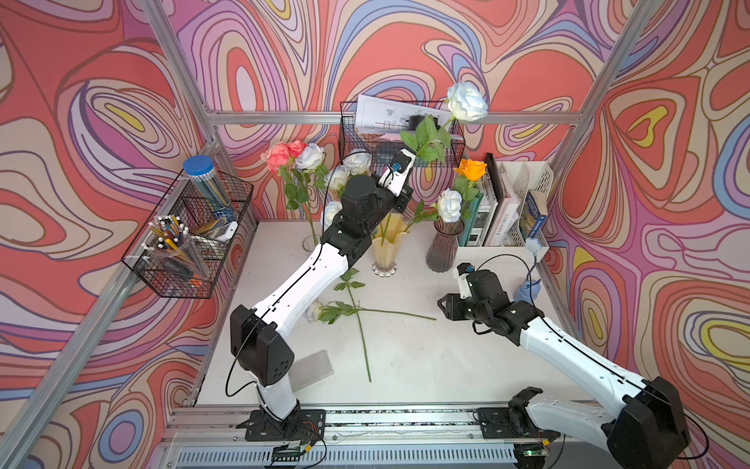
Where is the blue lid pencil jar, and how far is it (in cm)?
(200, 170), 70.6 cm
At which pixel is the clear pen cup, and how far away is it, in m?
(170, 245), 0.588 m
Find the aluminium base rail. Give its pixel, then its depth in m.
(354, 437), 0.732 m
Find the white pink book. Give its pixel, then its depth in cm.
(510, 208), 92.4 cm
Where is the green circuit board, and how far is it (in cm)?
(285, 452), 73.4 cm
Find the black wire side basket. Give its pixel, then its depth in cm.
(181, 251), 62.7 cm
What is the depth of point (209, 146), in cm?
93.2
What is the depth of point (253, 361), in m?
0.47
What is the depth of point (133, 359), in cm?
66.0
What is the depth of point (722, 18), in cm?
55.3
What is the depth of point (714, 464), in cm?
57.6
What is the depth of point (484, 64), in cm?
82.5
